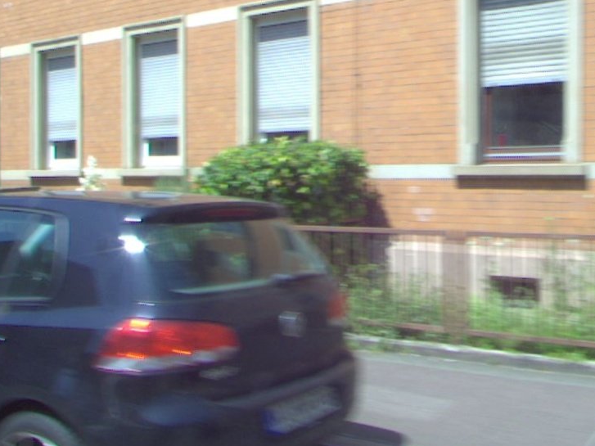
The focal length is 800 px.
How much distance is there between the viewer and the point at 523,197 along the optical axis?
25.4ft

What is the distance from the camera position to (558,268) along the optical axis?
24.3ft

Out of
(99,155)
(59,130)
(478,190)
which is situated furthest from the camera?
(59,130)

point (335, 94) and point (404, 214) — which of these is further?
point (335, 94)

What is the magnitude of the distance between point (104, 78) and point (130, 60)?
656mm

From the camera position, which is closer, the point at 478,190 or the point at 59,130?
the point at 478,190

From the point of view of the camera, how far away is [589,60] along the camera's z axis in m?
7.21

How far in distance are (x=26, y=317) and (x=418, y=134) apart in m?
5.77

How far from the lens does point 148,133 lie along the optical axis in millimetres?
11872

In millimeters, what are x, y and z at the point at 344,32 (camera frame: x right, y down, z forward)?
(564, -2111, 9190)

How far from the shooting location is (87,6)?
40.9 feet

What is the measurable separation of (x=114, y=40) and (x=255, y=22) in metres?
2.76

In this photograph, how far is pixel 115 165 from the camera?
1216 centimetres

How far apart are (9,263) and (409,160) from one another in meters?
5.28

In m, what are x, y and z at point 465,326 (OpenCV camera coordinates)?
(1.35, 0.80, 6.34)

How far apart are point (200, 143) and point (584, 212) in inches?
214

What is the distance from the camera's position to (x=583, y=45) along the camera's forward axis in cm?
727

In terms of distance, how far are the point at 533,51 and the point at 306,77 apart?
9.98 ft

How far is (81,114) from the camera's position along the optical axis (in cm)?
1264

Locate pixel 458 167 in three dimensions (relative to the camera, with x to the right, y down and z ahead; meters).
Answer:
(1.68, -0.56, 8.18)

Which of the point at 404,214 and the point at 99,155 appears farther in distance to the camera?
the point at 99,155

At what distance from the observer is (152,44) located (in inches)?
464

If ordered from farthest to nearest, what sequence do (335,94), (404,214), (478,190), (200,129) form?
(200,129) > (335,94) > (404,214) > (478,190)
